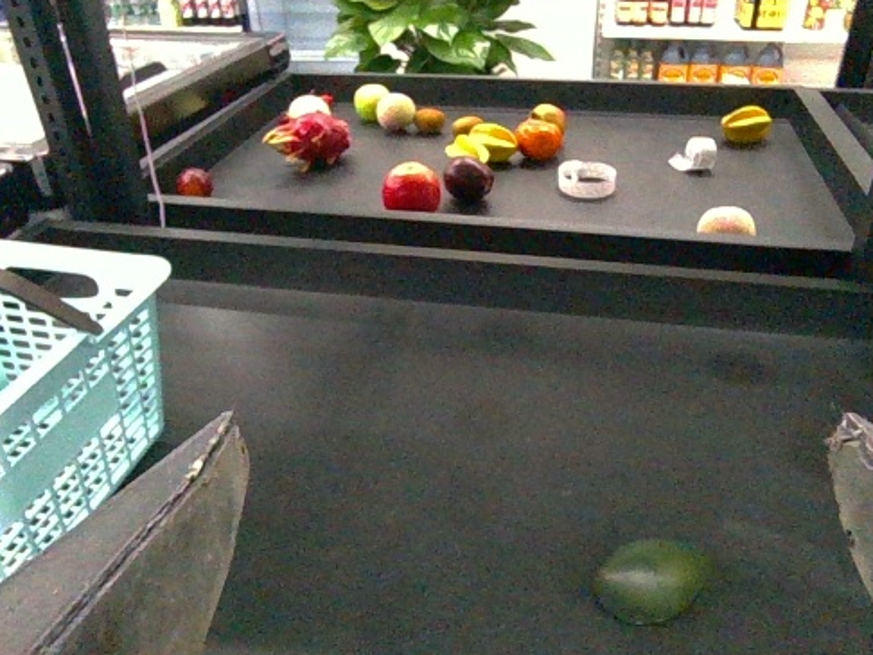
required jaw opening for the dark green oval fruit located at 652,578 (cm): 7
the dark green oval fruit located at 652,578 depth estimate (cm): 53
